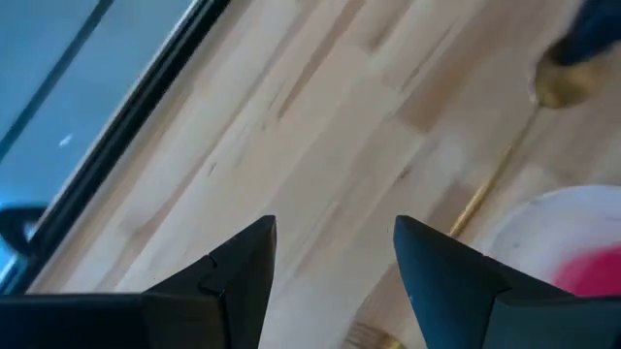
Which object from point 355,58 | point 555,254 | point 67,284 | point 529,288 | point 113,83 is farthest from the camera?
point 113,83

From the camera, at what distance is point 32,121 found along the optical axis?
61.02 inches

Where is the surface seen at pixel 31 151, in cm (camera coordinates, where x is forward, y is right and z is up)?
(152.6, -138.4, 12.7)

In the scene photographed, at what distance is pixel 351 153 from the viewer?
324 mm

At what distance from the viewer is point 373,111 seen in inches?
12.82

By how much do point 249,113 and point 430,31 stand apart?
0.692ft

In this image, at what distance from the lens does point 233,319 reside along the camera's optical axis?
6.2cm

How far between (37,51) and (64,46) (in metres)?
0.162

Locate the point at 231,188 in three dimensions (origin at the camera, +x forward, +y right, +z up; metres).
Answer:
(0.345, -0.090, -0.012)

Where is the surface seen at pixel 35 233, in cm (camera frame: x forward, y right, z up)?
(36.6, -32.7, -6.6)

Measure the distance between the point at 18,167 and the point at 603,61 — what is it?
2.117 metres

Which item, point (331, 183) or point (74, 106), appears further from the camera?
point (74, 106)

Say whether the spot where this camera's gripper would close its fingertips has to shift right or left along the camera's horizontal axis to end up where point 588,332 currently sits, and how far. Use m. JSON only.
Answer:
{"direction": "right", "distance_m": 0.027}

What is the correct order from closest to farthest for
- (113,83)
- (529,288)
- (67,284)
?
(529,288) → (67,284) → (113,83)

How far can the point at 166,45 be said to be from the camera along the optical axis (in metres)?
0.366

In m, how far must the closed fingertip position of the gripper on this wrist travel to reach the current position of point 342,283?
0.218

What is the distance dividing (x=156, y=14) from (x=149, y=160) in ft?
4.864

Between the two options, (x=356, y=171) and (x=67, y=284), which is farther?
(x=67, y=284)

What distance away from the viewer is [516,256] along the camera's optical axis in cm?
28.2

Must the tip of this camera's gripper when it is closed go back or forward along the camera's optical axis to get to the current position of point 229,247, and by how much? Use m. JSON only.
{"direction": "back", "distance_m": 0.032}

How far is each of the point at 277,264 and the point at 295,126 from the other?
147 mm

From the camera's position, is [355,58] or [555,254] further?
[355,58]

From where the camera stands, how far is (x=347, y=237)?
0.314 metres

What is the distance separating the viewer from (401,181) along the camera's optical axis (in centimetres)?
31.1

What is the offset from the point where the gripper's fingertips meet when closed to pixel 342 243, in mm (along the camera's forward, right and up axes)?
(205, 19, -47)

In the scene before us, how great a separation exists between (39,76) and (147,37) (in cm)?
62.0

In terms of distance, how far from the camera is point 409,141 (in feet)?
1.032
